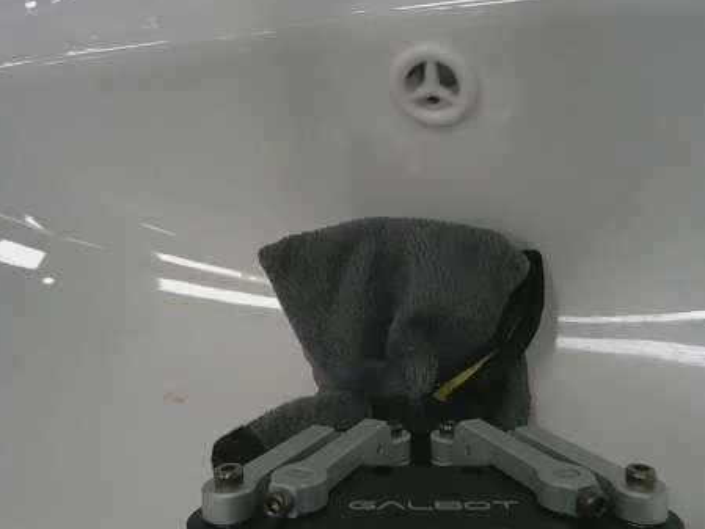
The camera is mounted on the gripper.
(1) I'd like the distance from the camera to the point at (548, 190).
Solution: 21.3cm
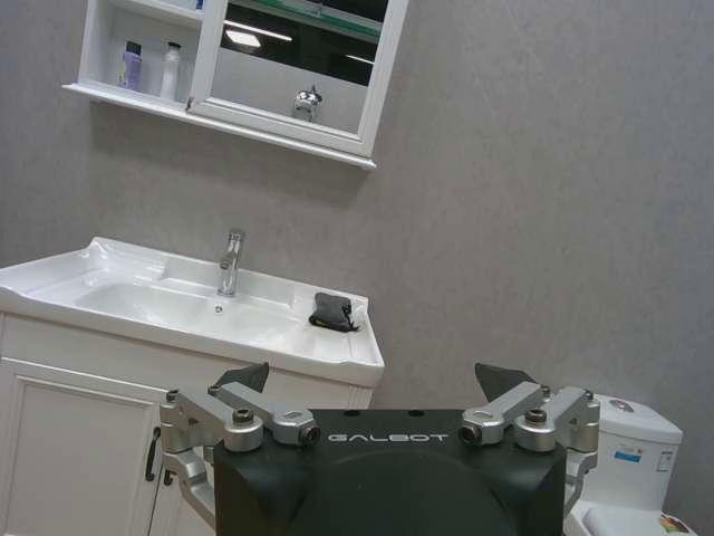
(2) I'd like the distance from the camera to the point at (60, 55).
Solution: 116.1cm
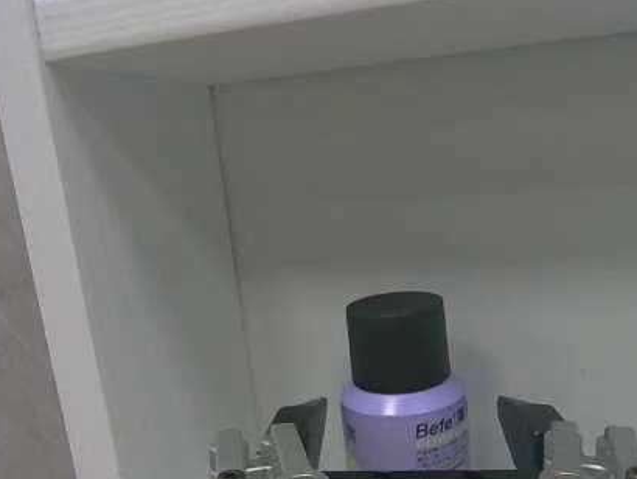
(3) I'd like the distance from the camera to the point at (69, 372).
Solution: 18.7cm
